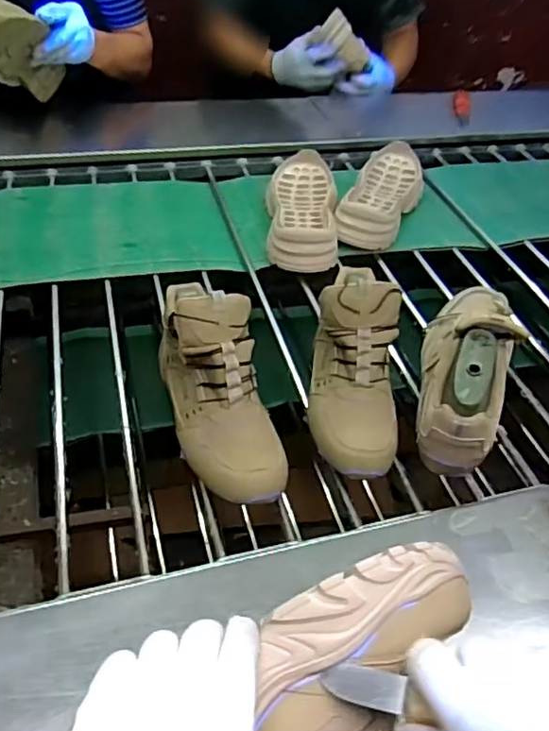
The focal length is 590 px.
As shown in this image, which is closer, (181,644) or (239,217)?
(181,644)

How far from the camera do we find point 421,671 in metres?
0.321

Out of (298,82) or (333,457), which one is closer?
(333,457)

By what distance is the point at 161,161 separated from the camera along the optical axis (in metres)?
1.102

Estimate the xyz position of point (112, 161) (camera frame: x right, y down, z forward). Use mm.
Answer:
(-296, -373, 1088)

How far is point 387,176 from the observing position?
1090 mm

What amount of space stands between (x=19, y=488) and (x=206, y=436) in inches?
15.71

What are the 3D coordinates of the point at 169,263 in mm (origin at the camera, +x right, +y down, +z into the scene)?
(-153, -148, 866)

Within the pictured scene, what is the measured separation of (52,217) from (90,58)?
39.9 cm

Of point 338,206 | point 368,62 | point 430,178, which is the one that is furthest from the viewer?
point 368,62

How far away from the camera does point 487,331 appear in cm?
63.1

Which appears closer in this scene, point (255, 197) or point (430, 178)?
point (255, 197)

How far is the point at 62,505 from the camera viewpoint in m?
0.579

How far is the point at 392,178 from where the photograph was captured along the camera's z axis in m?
1.083

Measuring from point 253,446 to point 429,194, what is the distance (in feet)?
2.429

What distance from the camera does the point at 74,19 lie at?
1.054 meters

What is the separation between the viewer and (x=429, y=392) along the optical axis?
64.5 centimetres

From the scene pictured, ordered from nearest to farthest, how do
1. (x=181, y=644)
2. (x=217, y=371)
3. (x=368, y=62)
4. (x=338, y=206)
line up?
1. (x=181, y=644)
2. (x=217, y=371)
3. (x=338, y=206)
4. (x=368, y=62)

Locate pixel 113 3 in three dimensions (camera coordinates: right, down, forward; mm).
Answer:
(-328, -739, 1209)

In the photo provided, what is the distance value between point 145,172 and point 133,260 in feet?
0.942

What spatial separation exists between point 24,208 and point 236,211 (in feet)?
1.115

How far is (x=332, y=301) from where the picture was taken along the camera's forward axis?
2.060 ft

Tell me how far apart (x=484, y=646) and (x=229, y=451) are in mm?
300
